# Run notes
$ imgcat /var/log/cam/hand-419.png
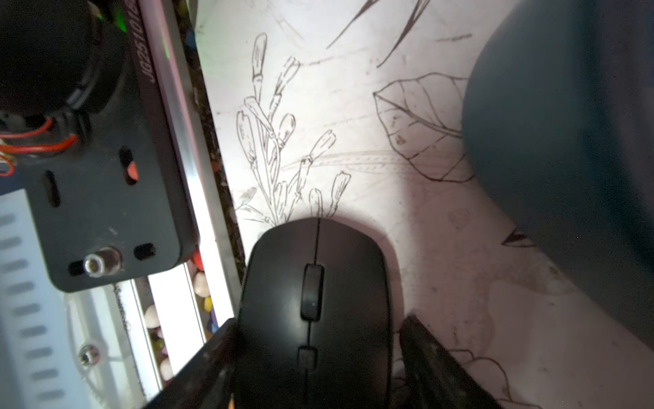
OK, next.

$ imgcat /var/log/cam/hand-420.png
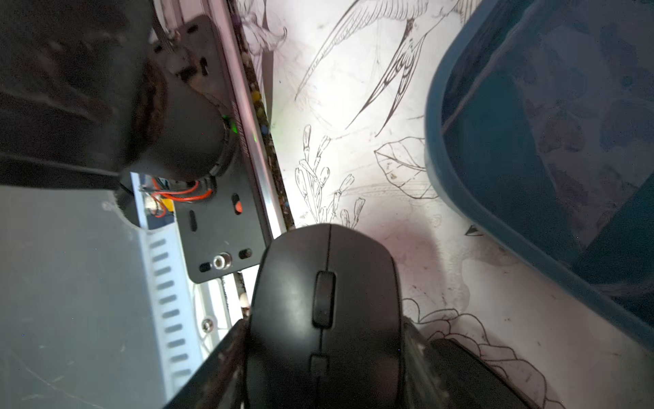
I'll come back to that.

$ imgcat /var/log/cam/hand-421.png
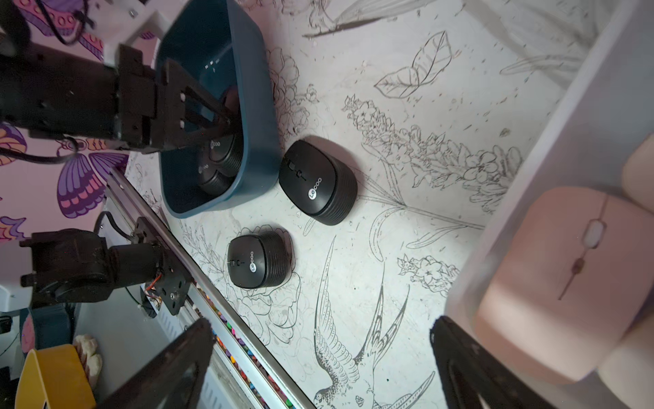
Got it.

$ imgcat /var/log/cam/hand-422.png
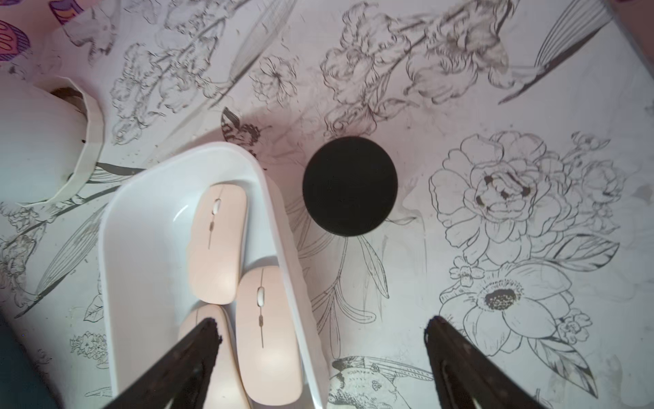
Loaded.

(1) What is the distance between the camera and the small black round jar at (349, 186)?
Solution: Approximately 16.4 centimeters.
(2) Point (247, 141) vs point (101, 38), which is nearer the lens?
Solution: Point (247, 141).
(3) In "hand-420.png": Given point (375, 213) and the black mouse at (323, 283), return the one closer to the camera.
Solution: The black mouse at (323, 283).
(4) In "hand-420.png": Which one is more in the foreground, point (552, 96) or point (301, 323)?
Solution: Point (301, 323).
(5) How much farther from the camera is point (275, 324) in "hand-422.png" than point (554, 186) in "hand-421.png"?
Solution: 5.3 centimeters.
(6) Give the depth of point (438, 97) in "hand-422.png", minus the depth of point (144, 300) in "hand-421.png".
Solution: -20.7 centimeters.
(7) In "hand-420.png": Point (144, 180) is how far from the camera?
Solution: Approximately 19.8 centimeters.
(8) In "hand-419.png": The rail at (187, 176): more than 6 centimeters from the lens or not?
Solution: Yes.
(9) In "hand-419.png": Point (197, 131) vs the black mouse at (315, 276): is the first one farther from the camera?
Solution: Yes.
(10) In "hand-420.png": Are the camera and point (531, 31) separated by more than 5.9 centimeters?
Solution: Yes.
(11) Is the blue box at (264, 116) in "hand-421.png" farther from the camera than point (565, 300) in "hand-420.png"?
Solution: Yes.
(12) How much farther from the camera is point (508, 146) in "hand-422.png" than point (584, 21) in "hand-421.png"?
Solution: 5.3 centimeters.
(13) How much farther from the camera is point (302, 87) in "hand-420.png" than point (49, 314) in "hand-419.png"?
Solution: 6.3 centimeters.
